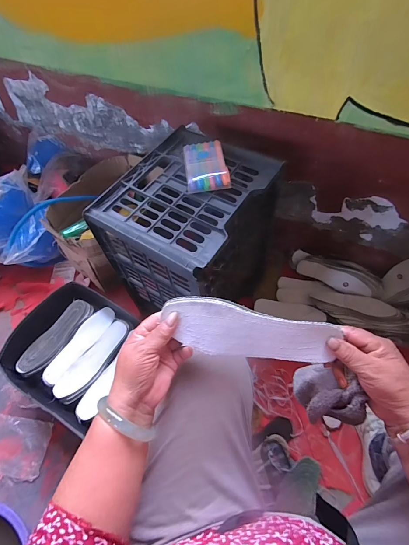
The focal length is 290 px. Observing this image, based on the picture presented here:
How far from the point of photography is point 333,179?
2.447ft

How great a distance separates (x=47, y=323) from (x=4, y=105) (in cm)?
92.2

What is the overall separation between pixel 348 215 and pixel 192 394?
0.668 metres

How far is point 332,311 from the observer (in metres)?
0.883

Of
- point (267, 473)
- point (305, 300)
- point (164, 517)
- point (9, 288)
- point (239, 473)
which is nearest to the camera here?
point (164, 517)

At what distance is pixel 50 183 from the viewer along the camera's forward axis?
1.000 metres

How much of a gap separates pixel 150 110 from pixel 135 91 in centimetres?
6.0

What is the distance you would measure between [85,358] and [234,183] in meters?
0.569

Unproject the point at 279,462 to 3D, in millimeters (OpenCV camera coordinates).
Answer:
(180, 453, 709)

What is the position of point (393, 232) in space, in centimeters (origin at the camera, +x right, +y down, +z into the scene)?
(50.7, -10.9, 78.3)

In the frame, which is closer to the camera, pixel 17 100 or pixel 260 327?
pixel 260 327

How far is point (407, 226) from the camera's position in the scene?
748 millimetres

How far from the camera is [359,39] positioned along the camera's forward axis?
505mm

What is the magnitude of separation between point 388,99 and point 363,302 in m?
0.537

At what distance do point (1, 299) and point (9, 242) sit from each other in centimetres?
24.0

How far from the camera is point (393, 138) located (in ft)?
1.948

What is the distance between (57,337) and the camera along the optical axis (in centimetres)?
79.9

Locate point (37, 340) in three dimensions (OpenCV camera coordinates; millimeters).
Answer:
(-451, 184, 790)

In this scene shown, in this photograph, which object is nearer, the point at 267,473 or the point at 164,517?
the point at 164,517

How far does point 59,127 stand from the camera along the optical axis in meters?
1.065

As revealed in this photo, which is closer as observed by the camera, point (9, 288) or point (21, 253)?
point (21, 253)

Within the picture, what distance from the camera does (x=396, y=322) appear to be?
0.828m

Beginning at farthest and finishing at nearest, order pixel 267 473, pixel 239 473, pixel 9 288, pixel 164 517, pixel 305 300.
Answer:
1. pixel 9 288
2. pixel 305 300
3. pixel 267 473
4. pixel 239 473
5. pixel 164 517
